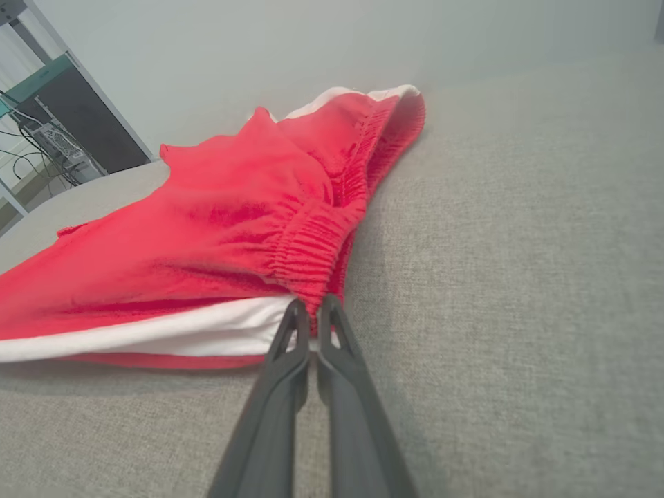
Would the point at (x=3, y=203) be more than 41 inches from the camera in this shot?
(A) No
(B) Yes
(B)

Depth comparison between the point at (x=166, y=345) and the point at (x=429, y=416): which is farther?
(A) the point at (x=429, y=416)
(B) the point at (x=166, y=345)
(B)

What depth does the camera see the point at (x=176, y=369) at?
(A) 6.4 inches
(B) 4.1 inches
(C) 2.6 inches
(A)

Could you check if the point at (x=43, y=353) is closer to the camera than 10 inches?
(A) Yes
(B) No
(A)

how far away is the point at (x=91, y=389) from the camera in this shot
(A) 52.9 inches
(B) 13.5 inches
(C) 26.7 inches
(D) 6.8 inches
(D)

